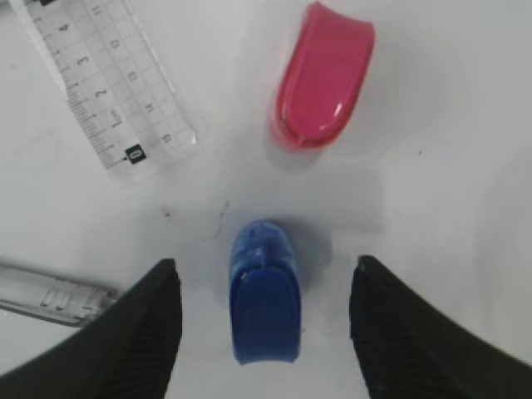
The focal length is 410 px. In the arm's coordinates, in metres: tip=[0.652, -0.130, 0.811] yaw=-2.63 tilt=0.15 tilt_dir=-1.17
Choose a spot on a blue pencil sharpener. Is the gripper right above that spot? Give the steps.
Blue pencil sharpener: pixel (264, 294)
Going straight down, the gripper lands at: (263, 269)
Offset right in the picture ≈ 0.000 m
Offset up in the picture ≈ 0.000 m
Picture right, in the arm's axes = (cos(yaw), sin(yaw)) = (cos(-2.63), sin(-2.63)) = (-0.872, -0.490)
Picture up, in the arm's axes = (-sin(yaw), cos(yaw)) = (0.490, -0.872)
Move = offset right × picture right + offset up × picture up = 0.000 × (-0.872, -0.490) + 0.000 × (0.490, -0.872) = (0.000, 0.000) m
New position = tip + move = (0.652, -0.130) + (0.000, 0.000) = (0.652, -0.130) m
Distance to move = √(0.000² + 0.000²) = 0.000 m
Lined up (within 0.02 m)? 0.000 < 0.02, so yes
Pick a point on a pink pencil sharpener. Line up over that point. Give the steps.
Pink pencil sharpener: pixel (324, 78)
Going straight down, the gripper lands at: (263, 269)
Offset right in the picture ≈ 0.015 m
Offset up in the picture ≈ 0.055 m
Picture right, in the arm's axes = (cos(yaw), sin(yaw)) = (cos(-2.63), sin(-2.63)) = (-0.872, -0.490)
Picture up, in the arm's axes = (-sin(yaw), cos(yaw)) = (0.490, -0.872)
Move = offset right × picture right + offset up × picture up = 0.015 × (-0.872, -0.490) + 0.055 × (0.490, -0.872) = (0.014, -0.055) m
New position = tip + move = (0.652, -0.130) + (0.014, -0.055) = (0.666, -0.185) m
Distance to move = √(0.014² + (-0.055)²) = 0.057 m
Lined up before the move (within 0.02 m)? 0.057 ≥ 0.02, so no
